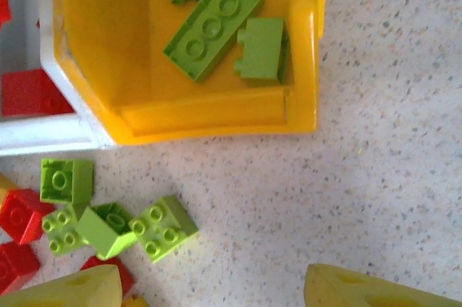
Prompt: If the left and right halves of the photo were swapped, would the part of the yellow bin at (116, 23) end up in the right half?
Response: yes

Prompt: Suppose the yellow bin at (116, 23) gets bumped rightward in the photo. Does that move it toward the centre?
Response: yes

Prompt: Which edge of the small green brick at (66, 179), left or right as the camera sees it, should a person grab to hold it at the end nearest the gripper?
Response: right

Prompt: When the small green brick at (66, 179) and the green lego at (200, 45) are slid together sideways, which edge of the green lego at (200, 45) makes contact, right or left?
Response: left

